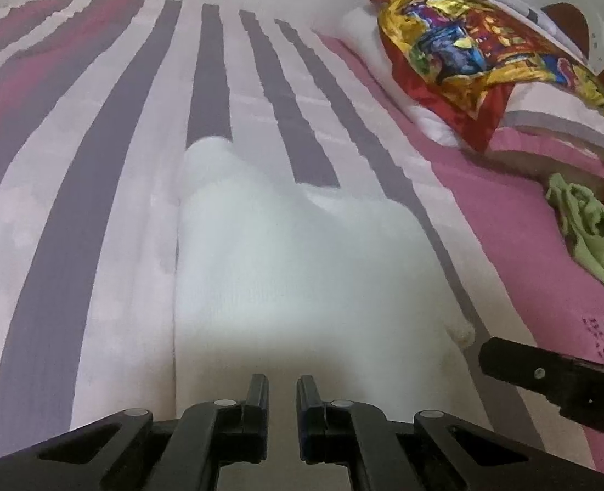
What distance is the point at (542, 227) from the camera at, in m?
Close to 0.552 m.
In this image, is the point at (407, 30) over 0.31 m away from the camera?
Yep.
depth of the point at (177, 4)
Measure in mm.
That's 923 mm.
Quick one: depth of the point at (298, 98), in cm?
Roughly 58.3 cm.
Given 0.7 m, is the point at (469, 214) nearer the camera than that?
Yep.
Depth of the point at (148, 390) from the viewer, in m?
It's roughly 0.193 m from the lens.
